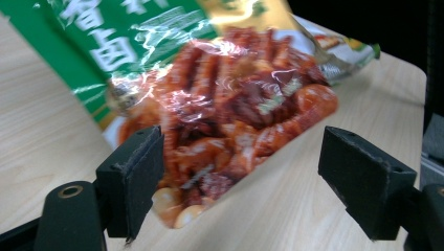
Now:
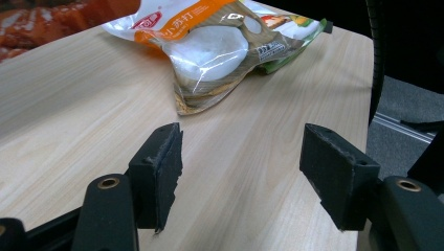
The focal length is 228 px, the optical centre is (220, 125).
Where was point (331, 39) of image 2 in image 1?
[378, 66]
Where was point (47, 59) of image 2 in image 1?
hidden
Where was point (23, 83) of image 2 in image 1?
hidden
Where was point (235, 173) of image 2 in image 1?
[280, 197]
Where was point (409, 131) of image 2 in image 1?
[438, 167]
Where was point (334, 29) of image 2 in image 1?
[382, 55]
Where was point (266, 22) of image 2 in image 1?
[319, 42]
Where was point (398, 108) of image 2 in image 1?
[427, 141]
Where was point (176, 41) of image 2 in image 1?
hidden
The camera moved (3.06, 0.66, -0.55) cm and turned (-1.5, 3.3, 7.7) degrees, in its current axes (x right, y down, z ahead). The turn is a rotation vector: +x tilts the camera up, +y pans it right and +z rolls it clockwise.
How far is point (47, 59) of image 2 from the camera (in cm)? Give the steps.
Match in image 1: hidden, so can't triangulate
Depth ≈ 25.4 cm
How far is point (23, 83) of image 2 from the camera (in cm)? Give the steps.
Match in image 1: hidden, so can't triangulate
Depth ≈ 22.5 cm
